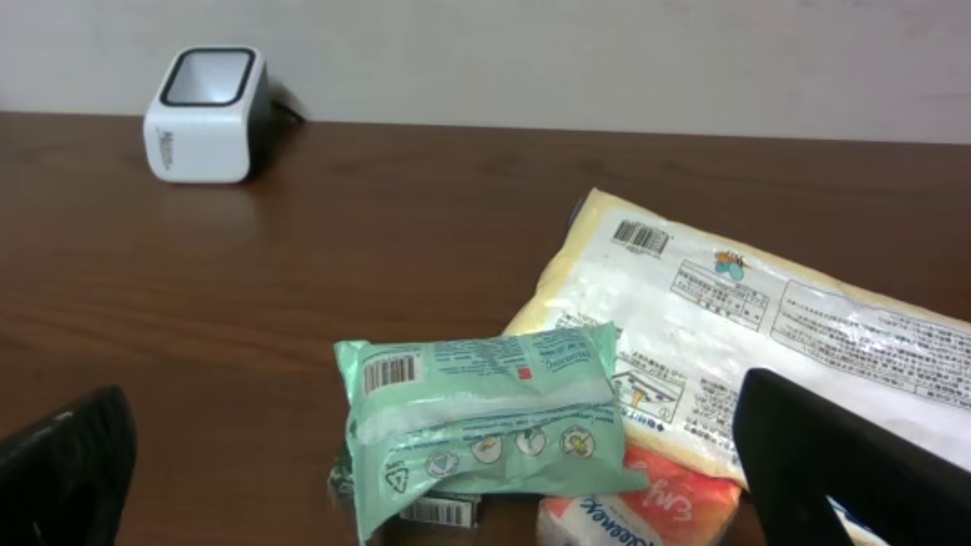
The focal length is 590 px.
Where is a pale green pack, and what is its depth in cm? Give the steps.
Pixel: (483, 418)
Opposite edges: (348, 442), (611, 391)
Size in the image = √((611 - 348)² + (442 - 391)²) = 268 px
Real size ≈ 10.8 cm
Distance = focal length × real size / size in the image = 590 × 10.8 / 268 = 23.8 cm
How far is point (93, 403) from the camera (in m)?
0.09
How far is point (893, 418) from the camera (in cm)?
23.5
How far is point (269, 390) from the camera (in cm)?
31.6
